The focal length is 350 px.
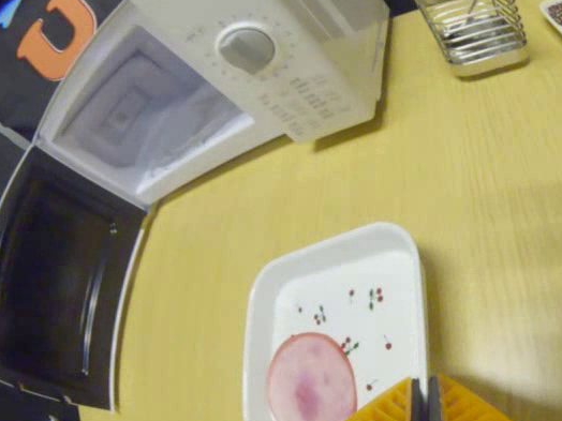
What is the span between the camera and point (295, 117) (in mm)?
276

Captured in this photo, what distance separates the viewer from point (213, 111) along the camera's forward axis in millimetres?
424

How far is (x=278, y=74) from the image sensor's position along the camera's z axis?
0.24m

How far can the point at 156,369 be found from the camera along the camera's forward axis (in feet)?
1.11

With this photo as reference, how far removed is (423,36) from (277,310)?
1.164ft

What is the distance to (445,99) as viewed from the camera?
245 mm

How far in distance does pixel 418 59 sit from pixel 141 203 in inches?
17.03

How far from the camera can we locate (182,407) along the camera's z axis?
0.28m

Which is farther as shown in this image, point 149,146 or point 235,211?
point 149,146

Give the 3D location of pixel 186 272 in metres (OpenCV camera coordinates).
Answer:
(-0.110, 0.072, 0.368)

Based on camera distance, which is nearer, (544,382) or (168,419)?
(544,382)

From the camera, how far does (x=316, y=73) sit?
23.2 centimetres

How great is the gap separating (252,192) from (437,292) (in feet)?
0.74

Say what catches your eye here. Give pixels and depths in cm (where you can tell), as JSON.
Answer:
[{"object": "microwave", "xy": [238, 69], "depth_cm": 23.5}, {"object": "wire rack", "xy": [474, 15]}, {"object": "open door", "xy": [57, 283]}, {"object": "white square plate", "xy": [340, 304], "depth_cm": 19.7}]

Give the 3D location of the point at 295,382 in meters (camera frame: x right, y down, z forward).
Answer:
(0.001, 0.118, 0.187)

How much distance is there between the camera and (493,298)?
0.14 meters

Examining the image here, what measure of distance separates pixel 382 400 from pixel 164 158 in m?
0.44

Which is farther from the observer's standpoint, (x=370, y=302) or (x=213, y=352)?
(x=213, y=352)
